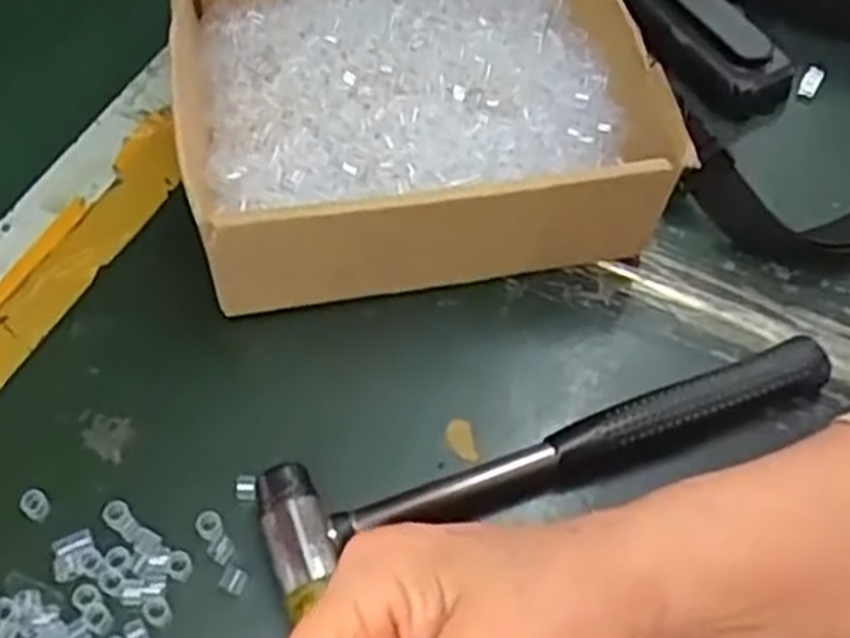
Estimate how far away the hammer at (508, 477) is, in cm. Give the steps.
Edge pixels: (273, 575), (804, 336)
True span across the line of sight ≈ 22.8 cm
Span in pixels = √((804 − 273)² + (575 − 336)²) = 582 px
Focal length ≈ 910 px
Distance = focal length × true span / span in pixels = 910 × 22.8 / 582 = 35.6 cm
